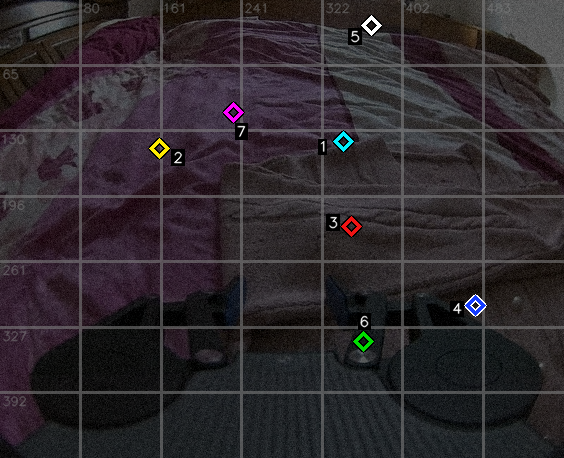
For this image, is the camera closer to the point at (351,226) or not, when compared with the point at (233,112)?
Yep.
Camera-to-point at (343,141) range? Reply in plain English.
From the lens, the point at (343,141) is about 34.1cm away.
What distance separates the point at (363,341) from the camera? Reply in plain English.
Measured from the camera, the point at (363,341) is 6.5cm away.
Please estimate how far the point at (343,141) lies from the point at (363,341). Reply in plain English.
From the point at (343,141) to the point at (363,341) it is 31.3cm.
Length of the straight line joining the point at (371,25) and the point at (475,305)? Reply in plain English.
In the real scene, the point at (371,25) and the point at (475,305) are separated by 242.4cm, point to point.
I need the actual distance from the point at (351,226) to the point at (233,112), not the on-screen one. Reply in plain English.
The point at (233,112) lies at a distance from the point at (351,226) of about 30.3cm.
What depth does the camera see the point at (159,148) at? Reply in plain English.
The estimated depth of the point at (159,148) from the camera is 33.6cm.
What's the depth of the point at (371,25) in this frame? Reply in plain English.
Relative to the camera, the point at (371,25) sits at a depth of 175.0cm.
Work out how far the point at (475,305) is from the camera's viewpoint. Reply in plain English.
The camera's distance to the point at (475,305) comes out to 15.7cm.
